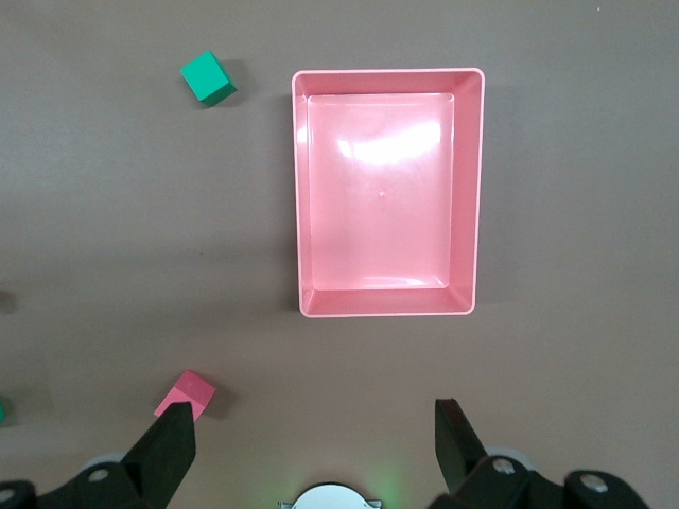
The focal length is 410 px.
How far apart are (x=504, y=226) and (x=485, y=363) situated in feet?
0.759

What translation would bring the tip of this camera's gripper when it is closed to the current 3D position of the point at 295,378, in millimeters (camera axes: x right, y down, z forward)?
(-67, 146, 528)

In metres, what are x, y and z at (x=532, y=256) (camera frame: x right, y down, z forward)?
(0.303, 0.000, 0.651)

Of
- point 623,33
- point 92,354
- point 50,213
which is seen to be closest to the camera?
point 623,33

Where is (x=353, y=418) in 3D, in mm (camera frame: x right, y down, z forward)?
(21, 280, 707)

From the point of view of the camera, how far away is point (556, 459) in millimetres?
722

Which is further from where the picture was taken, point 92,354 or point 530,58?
point 92,354

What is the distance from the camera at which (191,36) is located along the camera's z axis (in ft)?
1.932

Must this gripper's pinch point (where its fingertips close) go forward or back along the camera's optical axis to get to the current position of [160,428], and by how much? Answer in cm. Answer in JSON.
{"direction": "back", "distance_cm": 3.7}

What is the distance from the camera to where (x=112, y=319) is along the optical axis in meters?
0.671

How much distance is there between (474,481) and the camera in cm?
9.9

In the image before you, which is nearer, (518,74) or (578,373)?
(518,74)

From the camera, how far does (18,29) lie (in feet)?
1.920

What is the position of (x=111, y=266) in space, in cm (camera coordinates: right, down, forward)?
(-36.9, 1.7, 65.4)

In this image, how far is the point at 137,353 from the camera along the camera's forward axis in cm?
68.3

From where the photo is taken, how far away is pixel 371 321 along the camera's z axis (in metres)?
0.673

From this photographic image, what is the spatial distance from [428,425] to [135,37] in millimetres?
768

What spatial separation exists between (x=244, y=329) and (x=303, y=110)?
0.357 metres

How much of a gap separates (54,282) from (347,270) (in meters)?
0.475

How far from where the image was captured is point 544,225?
64.2 cm

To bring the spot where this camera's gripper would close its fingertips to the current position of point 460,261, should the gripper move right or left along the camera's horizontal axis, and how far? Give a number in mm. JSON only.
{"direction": "right", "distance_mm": 187}

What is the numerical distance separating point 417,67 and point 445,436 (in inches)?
22.73

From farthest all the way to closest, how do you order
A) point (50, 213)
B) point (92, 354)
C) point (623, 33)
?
1. point (92, 354)
2. point (50, 213)
3. point (623, 33)

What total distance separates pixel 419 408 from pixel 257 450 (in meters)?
0.294

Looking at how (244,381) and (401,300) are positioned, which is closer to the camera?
(401,300)

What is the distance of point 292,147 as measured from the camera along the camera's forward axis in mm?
620

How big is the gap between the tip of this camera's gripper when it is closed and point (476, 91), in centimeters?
48.6
